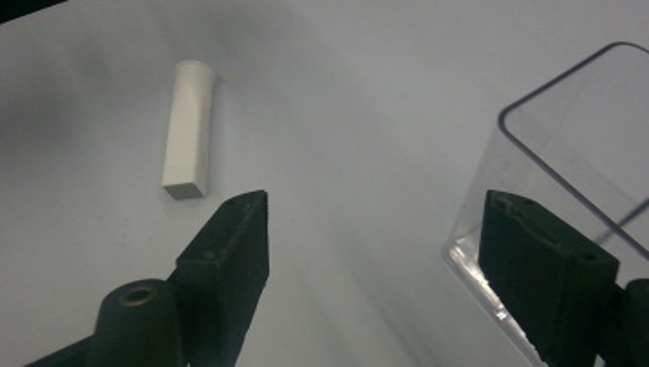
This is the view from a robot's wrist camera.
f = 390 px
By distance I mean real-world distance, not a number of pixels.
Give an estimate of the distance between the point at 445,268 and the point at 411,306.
2.6cm.
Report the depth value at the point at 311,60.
28.3cm.
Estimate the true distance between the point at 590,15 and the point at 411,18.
13.0cm.
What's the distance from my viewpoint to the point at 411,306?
18.6cm.
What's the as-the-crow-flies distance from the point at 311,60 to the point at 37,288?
21.4cm.
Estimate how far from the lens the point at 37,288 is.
21.0cm.
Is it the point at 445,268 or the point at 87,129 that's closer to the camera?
The point at 445,268.
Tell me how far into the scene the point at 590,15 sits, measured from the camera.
28.2cm.
